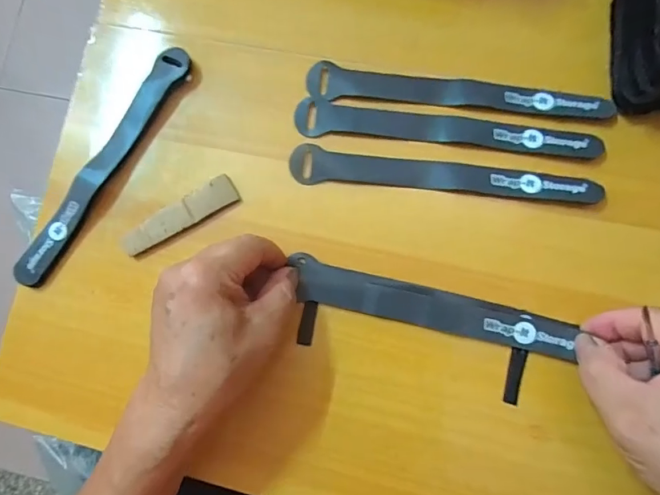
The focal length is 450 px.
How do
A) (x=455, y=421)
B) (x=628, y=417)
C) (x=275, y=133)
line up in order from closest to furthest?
(x=628, y=417) < (x=455, y=421) < (x=275, y=133)

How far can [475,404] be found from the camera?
0.29 m

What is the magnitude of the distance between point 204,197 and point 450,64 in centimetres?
20.2

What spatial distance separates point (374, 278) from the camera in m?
0.30

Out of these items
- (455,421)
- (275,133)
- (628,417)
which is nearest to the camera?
(628,417)

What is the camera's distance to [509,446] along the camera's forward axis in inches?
11.15

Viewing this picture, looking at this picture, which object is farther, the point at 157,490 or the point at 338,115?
the point at 338,115

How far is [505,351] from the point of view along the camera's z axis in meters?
0.29

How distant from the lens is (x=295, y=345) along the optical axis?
0.30 metres

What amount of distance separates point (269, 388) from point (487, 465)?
0.14 meters

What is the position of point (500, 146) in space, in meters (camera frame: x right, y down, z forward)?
(0.110, -0.066, 0.299)

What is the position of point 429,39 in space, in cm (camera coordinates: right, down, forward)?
(7.2, -15.3, 33.3)

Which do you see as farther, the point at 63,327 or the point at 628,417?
the point at 63,327

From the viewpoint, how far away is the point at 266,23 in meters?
0.34

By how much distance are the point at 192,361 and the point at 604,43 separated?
12.58 inches

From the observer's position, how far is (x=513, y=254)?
292 mm

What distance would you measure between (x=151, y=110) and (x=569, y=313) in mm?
310

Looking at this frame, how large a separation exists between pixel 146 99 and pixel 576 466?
36.6 cm

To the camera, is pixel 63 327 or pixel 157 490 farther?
pixel 63 327

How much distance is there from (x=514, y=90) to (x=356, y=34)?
0.12 meters

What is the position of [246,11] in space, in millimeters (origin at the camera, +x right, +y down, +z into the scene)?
(-64, -179, 338)

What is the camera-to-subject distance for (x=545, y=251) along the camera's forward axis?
0.29 metres

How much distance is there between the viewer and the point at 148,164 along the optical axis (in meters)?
0.32
